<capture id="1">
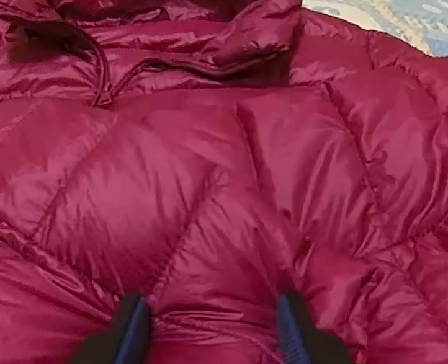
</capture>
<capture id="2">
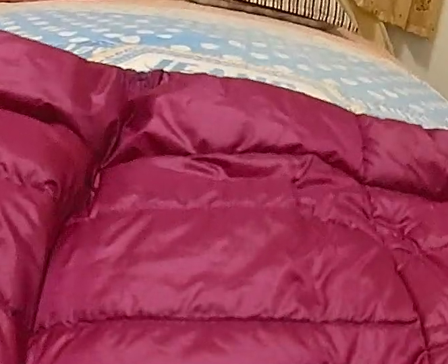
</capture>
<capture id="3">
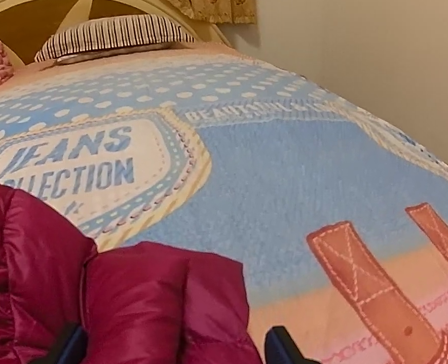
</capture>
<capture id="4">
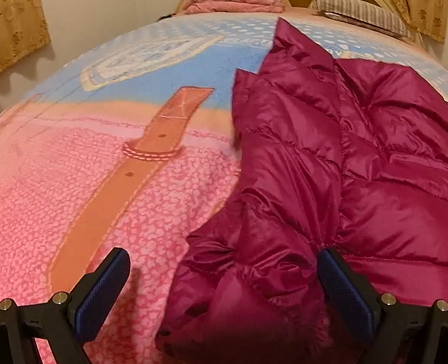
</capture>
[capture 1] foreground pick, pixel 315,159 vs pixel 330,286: pixel 330,286
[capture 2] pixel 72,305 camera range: 4 in
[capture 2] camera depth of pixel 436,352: 4 in
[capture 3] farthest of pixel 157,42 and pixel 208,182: pixel 157,42
